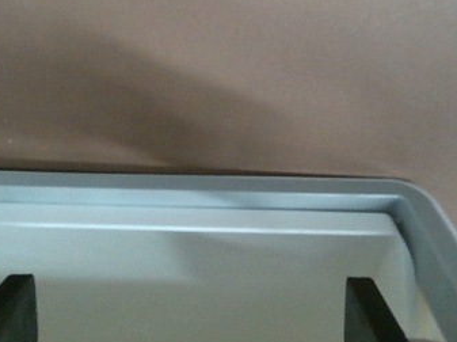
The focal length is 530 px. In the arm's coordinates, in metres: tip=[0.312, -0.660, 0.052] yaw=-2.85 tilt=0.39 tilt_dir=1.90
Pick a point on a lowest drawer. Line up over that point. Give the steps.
Lowest drawer: at (193, 187)
Where the gripper would land: (190, 306)
Offset right in the picture: about -0.001 m
Offset up in the picture: about 0.010 m
Picture right, in the arm's axes = (cos(yaw), sin(yaw)) = (cos(-2.85), sin(-2.85)) = (-0.958, -0.287)
Picture up, in the arm's axes = (-sin(yaw), cos(yaw)) = (0.287, -0.958)
Move = offset right * picture right + offset up * picture up = -0.001 * (-0.958, -0.287) + 0.010 * (0.287, -0.958) = (0.004, -0.009) m
Target = tip + move = (0.312, -0.660) + (0.004, -0.009) = (0.316, -0.669) m
Distance to move = sqrt(0.004^2 + (-0.009)^2) = 0.010 m
Lined up to begin with (within 0.02 m)? 0.010 < 0.02, so yes
